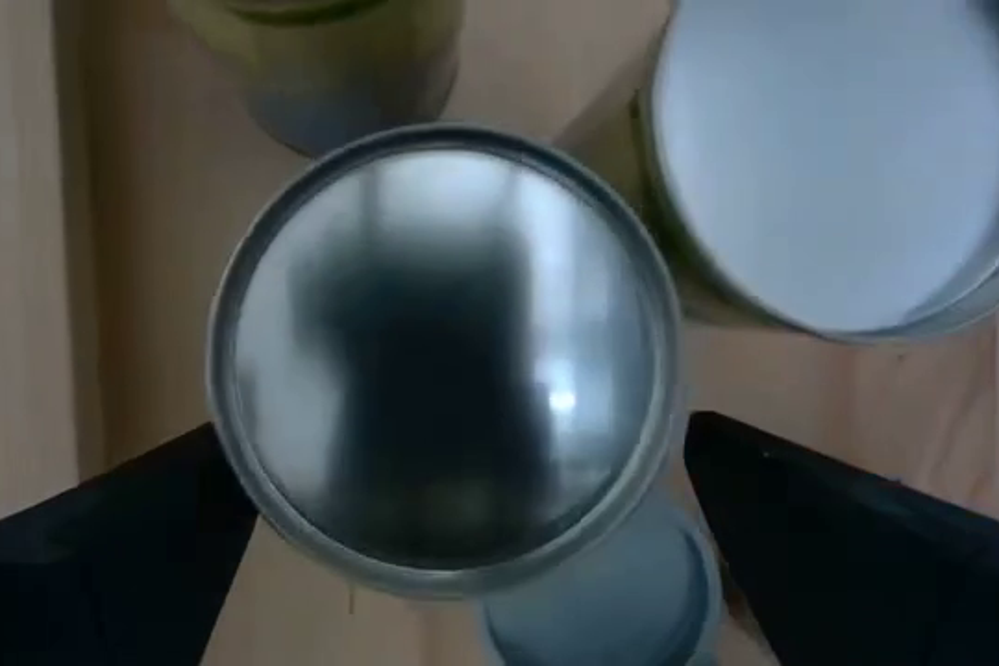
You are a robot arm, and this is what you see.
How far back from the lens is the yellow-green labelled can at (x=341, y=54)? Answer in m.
about 0.10 meters
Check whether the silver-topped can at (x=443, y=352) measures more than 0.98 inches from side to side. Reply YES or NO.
YES
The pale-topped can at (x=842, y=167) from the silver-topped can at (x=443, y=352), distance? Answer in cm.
about 6 centimeters
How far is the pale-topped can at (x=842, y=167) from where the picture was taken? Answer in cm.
about 8 centimeters
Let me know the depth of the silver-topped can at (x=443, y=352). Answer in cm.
about 8 centimeters
